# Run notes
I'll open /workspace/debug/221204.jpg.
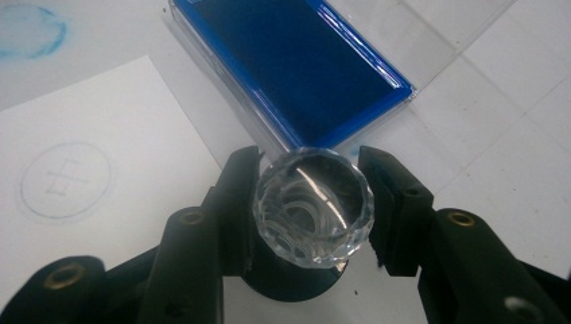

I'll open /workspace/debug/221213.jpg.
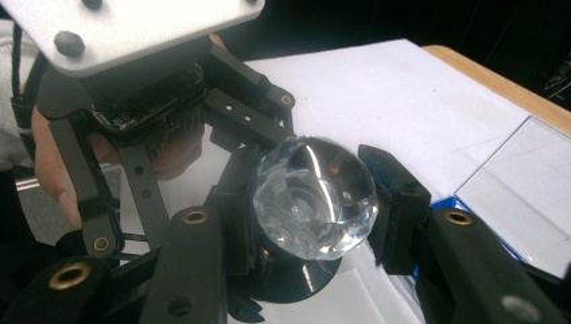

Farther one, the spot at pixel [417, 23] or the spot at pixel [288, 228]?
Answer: spot at pixel [417, 23]
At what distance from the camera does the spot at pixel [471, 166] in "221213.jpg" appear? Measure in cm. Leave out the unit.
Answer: 30.3
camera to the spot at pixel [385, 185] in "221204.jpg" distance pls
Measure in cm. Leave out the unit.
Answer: 8.5
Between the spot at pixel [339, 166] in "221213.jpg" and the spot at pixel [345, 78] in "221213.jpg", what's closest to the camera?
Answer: spot at pixel [339, 166] in "221213.jpg"
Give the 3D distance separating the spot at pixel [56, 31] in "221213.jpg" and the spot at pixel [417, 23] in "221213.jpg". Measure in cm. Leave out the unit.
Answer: 150.0
